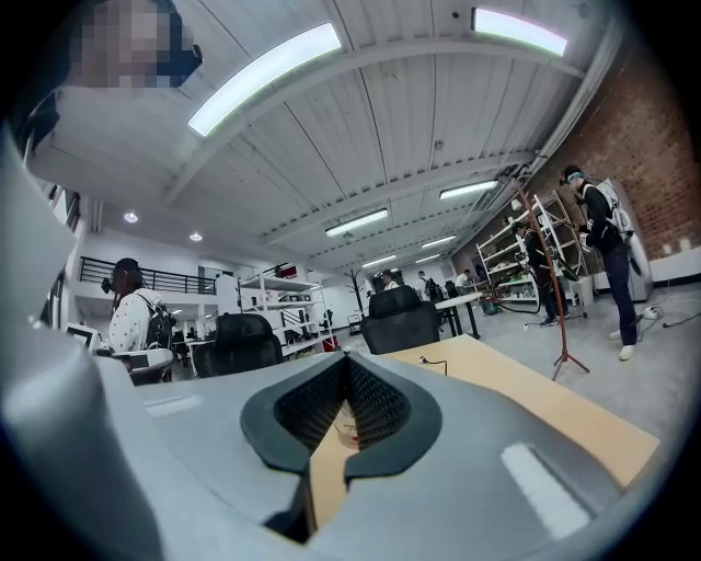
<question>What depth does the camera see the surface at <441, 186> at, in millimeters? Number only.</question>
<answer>2038</answer>
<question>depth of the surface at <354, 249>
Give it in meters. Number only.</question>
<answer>3.704</answer>
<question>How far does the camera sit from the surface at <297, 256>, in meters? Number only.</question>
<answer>3.234</answer>
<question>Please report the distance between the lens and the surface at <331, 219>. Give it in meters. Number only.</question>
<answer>2.396</answer>
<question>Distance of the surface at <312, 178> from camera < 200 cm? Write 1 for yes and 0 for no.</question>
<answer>1</answer>
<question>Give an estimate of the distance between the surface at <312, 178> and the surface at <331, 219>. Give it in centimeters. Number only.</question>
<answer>89.7</answer>
